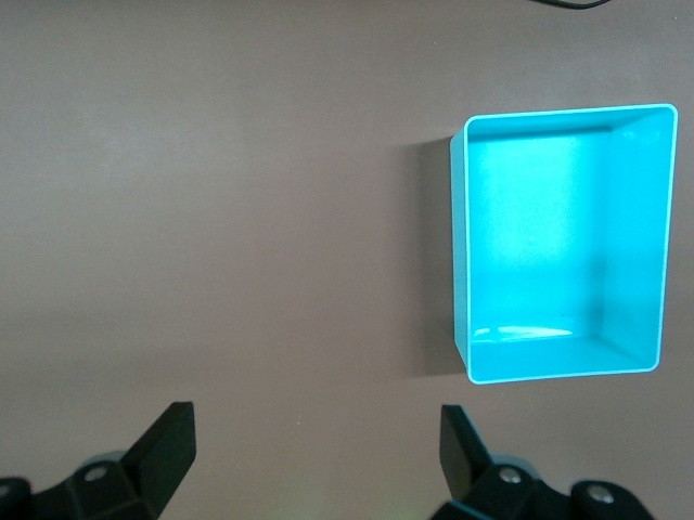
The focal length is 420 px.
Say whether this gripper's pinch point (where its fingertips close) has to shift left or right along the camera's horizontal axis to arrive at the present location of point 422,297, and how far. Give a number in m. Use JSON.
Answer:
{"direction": "right", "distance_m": 0.116}

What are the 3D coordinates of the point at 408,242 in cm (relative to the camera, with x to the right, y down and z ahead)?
(8.2, -2.8, 59.3)

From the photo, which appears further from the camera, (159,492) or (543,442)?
(543,442)

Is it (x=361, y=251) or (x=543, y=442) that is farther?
(x=543, y=442)

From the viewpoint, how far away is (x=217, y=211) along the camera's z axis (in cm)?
58.1

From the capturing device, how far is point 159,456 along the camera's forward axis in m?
0.122

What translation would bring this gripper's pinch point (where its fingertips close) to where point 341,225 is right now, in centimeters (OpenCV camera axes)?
(-0.1, -11.0, 42.4)

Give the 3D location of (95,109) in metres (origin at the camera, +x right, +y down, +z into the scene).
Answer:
(-0.339, -0.203, 0.555)

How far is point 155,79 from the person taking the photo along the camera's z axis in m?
0.549

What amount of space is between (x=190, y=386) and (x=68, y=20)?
521 millimetres

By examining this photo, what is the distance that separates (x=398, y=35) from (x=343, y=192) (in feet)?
0.708

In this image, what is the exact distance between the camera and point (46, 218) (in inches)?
22.81

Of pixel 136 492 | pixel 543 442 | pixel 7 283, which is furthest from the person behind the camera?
pixel 543 442

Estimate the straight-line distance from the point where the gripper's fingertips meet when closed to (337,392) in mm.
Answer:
488

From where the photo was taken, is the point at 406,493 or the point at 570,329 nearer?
the point at 570,329

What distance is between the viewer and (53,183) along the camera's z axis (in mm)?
571

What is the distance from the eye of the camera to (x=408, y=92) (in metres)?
0.557

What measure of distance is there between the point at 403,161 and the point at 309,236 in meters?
0.166

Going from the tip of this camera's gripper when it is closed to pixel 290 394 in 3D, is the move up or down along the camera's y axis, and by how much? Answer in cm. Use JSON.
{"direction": "down", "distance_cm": 14.1}

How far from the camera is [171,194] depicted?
0.576 metres

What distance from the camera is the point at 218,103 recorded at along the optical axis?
55.6 cm

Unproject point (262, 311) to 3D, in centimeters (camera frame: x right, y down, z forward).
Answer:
(-12.6, 7.2, 60.8)

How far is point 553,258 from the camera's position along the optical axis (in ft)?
1.969

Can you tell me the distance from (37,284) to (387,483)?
0.604m

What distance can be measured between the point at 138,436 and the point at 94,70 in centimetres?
52.8

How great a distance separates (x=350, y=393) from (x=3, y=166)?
580 mm

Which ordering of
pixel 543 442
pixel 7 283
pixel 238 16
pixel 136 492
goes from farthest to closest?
1. pixel 543 442
2. pixel 7 283
3. pixel 238 16
4. pixel 136 492
